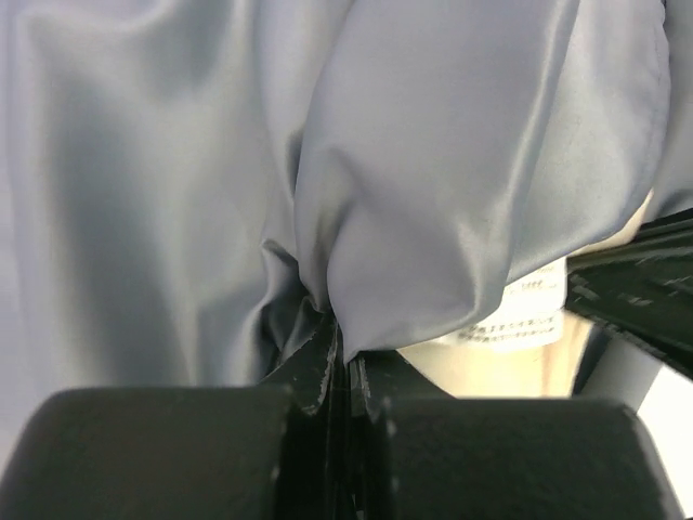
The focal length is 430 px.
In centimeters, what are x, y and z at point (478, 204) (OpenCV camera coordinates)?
(2.9, -1.3, 9.8)

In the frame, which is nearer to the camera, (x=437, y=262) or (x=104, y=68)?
(x=437, y=262)

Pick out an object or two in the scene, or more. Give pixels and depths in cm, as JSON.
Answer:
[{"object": "grey fabric pillowcase", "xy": [466, 184], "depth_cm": 9.9}]

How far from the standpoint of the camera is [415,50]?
10.6 cm

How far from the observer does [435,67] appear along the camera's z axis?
104mm

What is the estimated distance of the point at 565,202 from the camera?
4.54 inches

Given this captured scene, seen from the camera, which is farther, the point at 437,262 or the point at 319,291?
the point at 319,291

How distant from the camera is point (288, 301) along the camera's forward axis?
0.474ft

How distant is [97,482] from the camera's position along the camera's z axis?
30mm

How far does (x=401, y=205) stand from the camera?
0.339ft

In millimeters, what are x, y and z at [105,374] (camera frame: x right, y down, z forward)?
(-87, 39, 148)

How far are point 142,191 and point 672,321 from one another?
6.87 inches

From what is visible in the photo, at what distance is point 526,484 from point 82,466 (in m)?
0.032

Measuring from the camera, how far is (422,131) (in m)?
0.104

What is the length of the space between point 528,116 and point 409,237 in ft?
0.127

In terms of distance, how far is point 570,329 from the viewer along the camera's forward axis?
0.152m

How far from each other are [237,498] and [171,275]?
0.133 meters

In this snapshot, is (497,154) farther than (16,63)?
No
